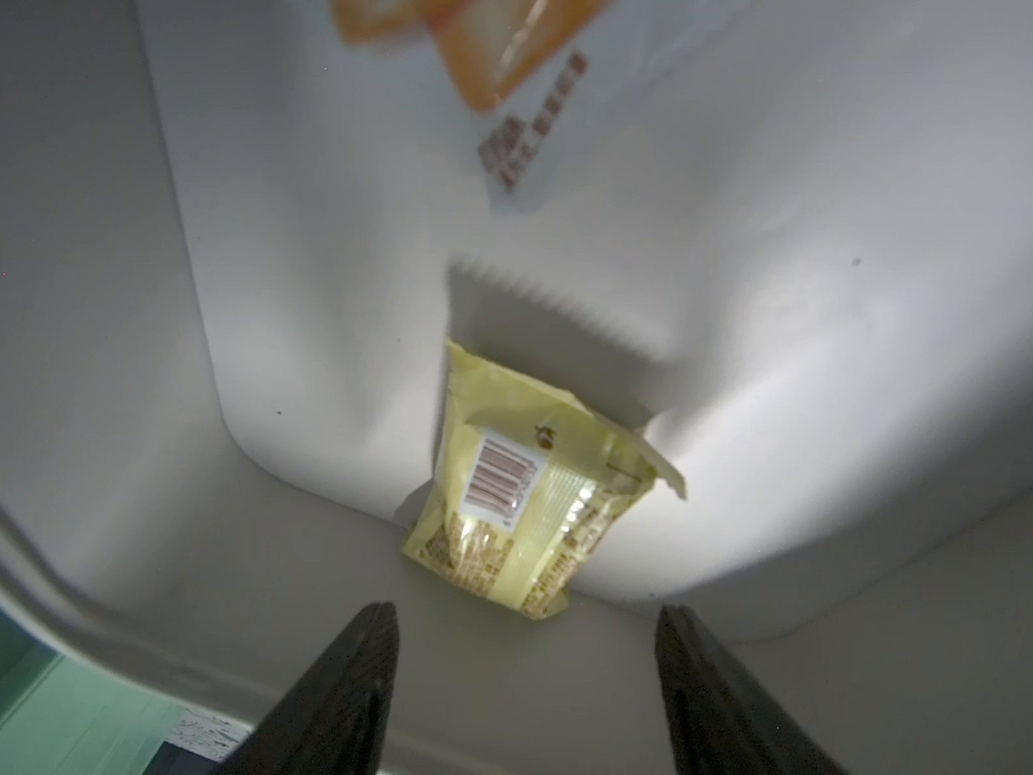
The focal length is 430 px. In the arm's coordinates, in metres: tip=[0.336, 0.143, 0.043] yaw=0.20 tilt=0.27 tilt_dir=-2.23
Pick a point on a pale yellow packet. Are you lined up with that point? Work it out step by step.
Pale yellow packet: pixel (543, 472)
Spot straight below the gripper: (549, 547)
Error right in the image ≈ -0.002 m
Error up in the image ≈ 0.024 m
Image right, in the arm's axes = (cos(yaw), sin(yaw)) = (cos(0.20), sin(0.20)) = (0.980, 0.199)
Image up, in the arm's axes = (-sin(yaw), cos(yaw)) = (-0.199, 0.980)
Move = error right × image right + error up × image up = -0.002 × (0.980, 0.199) + 0.024 × (-0.199, 0.980) = (-0.007, 0.023) m
Goal = tip + move = (0.336, 0.143) + (-0.007, 0.023) = (0.329, 0.166) m
Distance to move = √((-0.007)² + 0.023²) = 0.024 m
Lined up (within 0.02 m)? 0.024 ≥ 0.02, so no
